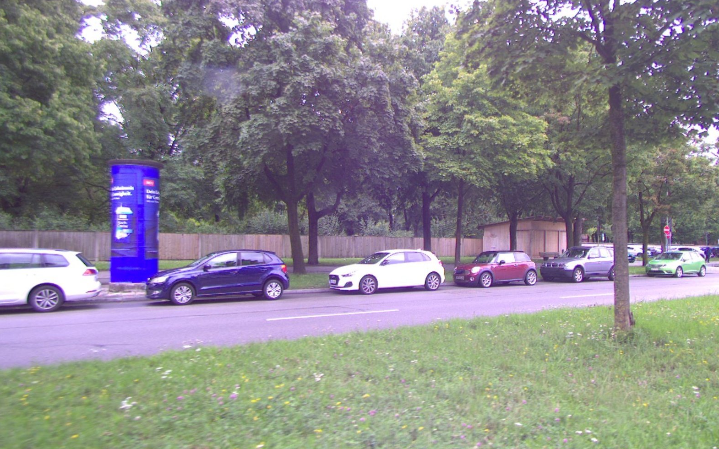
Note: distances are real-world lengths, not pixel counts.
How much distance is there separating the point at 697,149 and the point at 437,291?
167 feet

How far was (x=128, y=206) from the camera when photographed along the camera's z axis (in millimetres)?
14572

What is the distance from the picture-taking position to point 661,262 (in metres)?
23.9

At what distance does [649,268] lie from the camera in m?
24.6

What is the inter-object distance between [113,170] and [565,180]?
22554 mm

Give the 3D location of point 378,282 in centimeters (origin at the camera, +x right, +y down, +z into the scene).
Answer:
(66, 190, 1526)

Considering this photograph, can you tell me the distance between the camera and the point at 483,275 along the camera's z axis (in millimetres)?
17385

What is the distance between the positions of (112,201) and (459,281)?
12.8m

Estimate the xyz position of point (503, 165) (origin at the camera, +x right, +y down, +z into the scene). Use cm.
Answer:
(608, -238, 1884)

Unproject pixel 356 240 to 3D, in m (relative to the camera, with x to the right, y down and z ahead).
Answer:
(-0.19, 1.36, 38.97)

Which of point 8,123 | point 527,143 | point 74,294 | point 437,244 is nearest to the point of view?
point 74,294

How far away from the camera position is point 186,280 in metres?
12.3

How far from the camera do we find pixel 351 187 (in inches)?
1158

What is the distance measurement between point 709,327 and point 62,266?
1317cm

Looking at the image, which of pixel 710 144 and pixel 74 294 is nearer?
pixel 74 294

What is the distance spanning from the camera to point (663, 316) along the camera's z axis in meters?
6.97

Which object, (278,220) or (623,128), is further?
(278,220)

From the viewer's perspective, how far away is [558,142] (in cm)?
750

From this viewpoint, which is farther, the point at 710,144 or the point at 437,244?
the point at 710,144

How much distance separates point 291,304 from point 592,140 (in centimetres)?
740

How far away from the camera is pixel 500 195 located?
32688 mm

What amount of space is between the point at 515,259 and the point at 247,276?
11005 millimetres

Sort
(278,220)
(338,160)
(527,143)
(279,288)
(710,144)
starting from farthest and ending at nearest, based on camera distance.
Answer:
(710,144)
(278,220)
(338,160)
(527,143)
(279,288)
